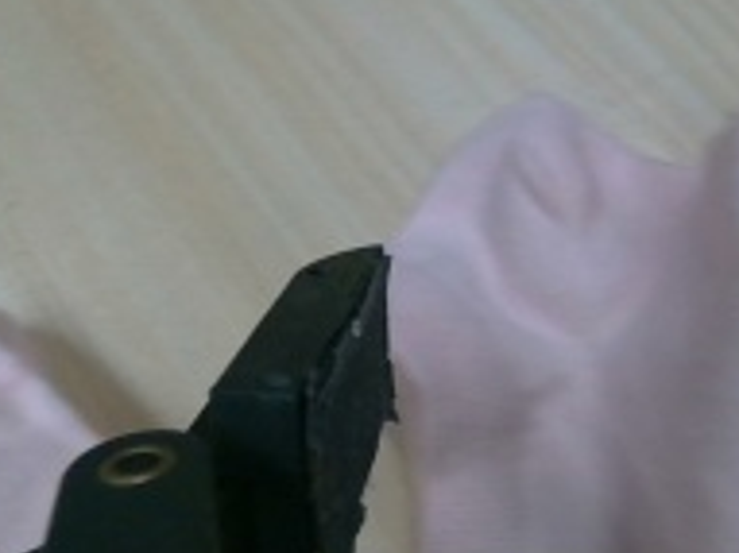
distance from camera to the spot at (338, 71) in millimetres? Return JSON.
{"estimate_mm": 186}
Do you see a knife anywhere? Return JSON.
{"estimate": false}
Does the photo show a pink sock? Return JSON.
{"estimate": true}
